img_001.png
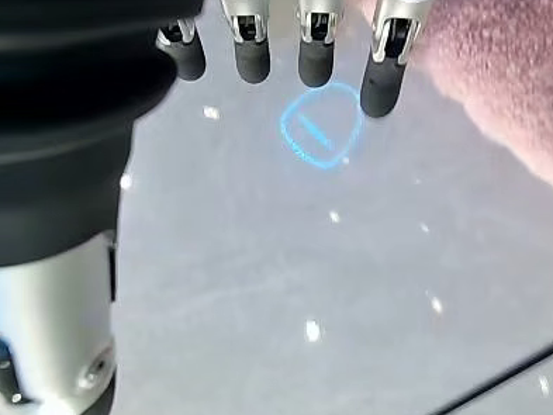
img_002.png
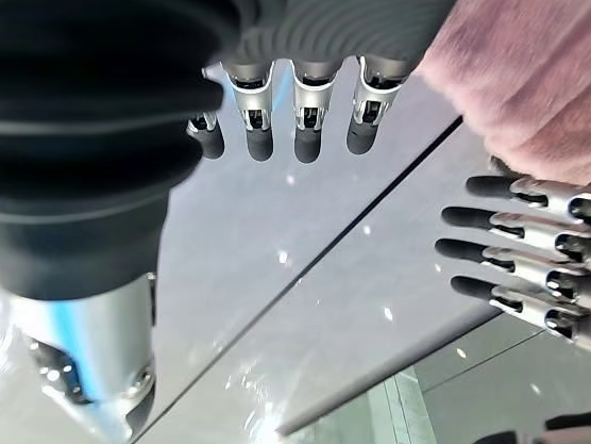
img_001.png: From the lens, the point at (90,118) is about 60 mm away.
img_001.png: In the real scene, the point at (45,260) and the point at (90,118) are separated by 33 mm, point to point.
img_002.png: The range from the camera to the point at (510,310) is 206 mm.
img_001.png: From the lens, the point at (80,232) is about 80 mm away.
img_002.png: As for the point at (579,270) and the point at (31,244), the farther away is the point at (579,270).
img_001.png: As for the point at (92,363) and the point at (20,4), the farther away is the point at (92,363).
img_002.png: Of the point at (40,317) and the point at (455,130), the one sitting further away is the point at (455,130).
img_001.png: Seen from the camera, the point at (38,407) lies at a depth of 104 mm.
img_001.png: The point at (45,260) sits 80 mm from the camera.
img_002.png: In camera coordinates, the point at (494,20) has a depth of 169 mm.
